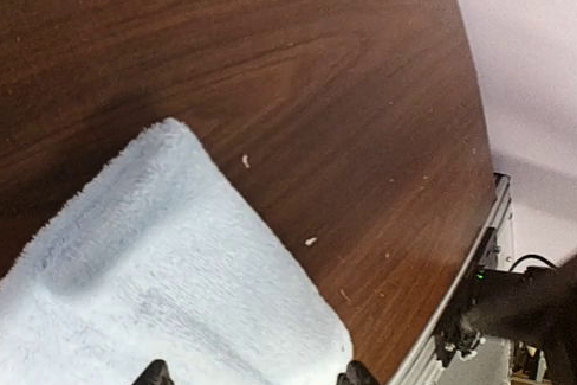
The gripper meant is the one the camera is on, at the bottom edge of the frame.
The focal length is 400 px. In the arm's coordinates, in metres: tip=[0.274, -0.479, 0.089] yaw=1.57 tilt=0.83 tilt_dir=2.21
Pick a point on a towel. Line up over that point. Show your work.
Towel: at (160, 306)
Where the gripper would land: (148, 317)
Gap right in the picture ~ 0.005 m
Gap up in the picture ~ 0.004 m
Picture right, in the arm's axes = (cos(yaw), sin(yaw)) = (cos(1.57), sin(1.57)) = (0.001, 1.000)
Picture up, in the arm's axes = (-sin(yaw), cos(yaw)) = (-1.000, 0.001)
Move = gap right * picture right + gap up * picture up = 0.005 * (0.001, 1.000) + 0.004 * (-1.000, 0.001) = (-0.004, 0.005) m
Target = tip + move = (0.274, -0.479) + (-0.004, 0.005) = (0.270, -0.474) m
Length of the move = sqrt((-0.004)**2 + 0.005**2) = 0.006 m
Lined up already (within 0.02 m)? 0.006 < 0.02, so yes
